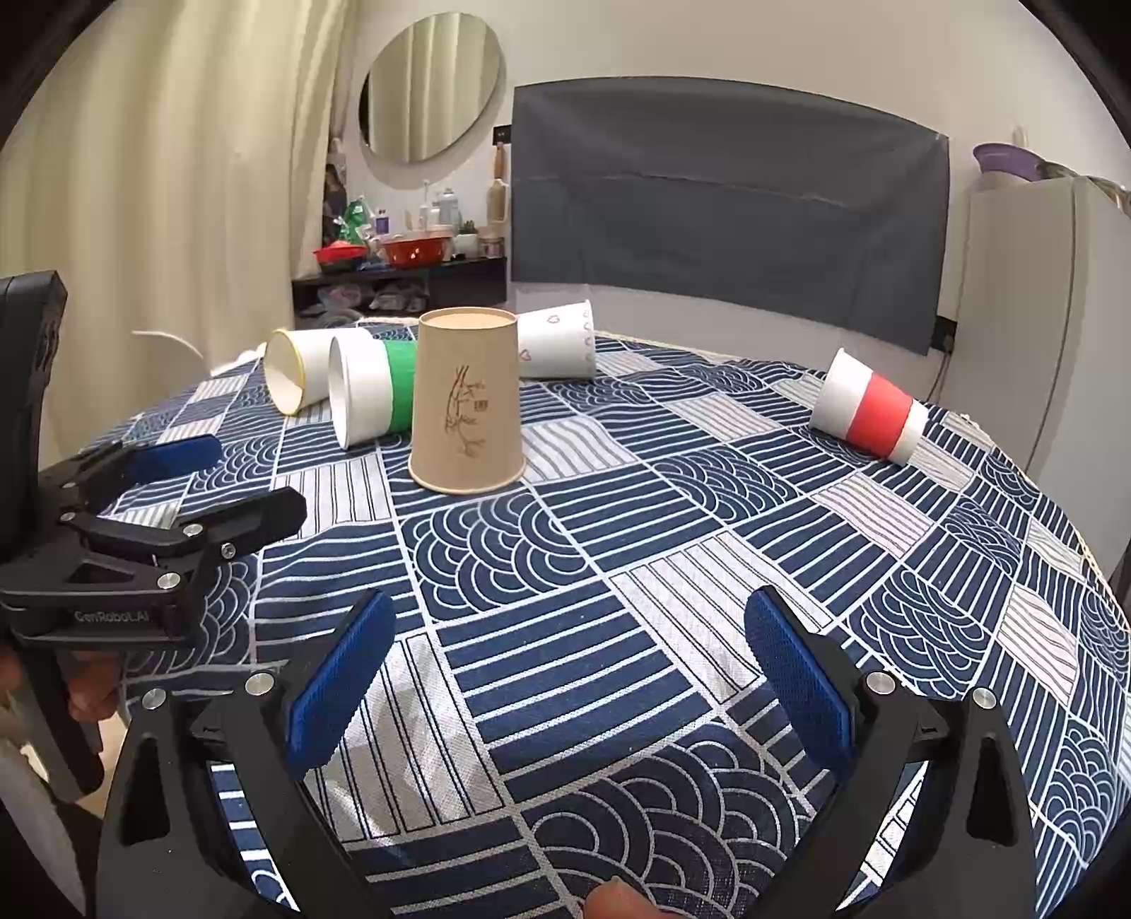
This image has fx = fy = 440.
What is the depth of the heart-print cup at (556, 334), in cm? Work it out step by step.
Physical span ≈ 6.2 cm
Opposite edges: (555, 307), (558, 379)
Apparent span = √((558 − 555)² + (379 − 307)²) = 72 px
Distance from the camera = focal length × physical span ÷ apparent span = 440 × 6.2 ÷ 72 = 37.9 cm
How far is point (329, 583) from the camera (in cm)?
16.2
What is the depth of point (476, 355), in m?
0.194
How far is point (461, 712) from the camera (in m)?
0.119
